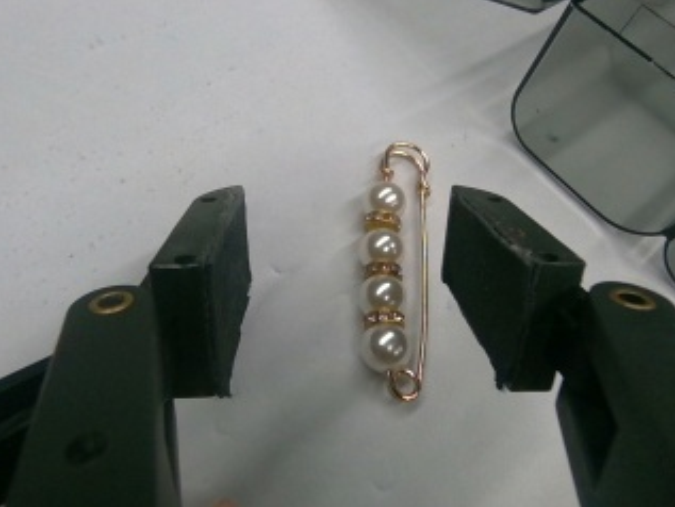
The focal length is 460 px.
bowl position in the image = no bowl in view
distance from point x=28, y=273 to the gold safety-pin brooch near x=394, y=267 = 9.0 centimetres
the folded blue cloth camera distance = no folded blue cloth in this image
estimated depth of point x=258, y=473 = 9.7 centimetres
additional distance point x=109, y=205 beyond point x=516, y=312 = 4.2 centimetres
